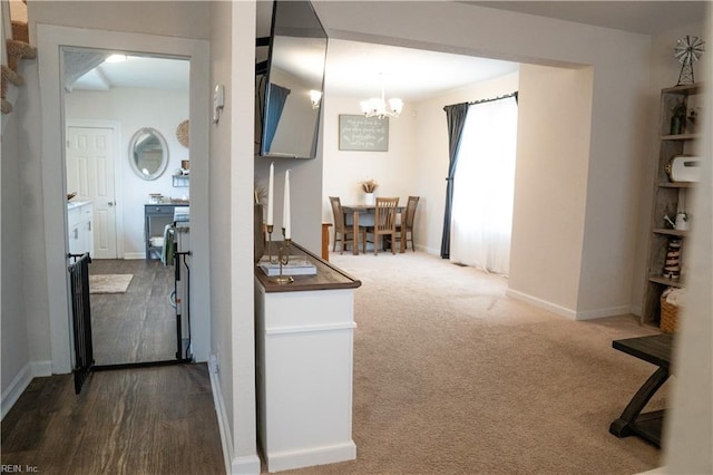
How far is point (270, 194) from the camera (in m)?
2.057
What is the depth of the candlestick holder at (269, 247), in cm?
211.5
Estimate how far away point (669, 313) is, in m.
3.857
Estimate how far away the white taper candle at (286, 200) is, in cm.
203.5
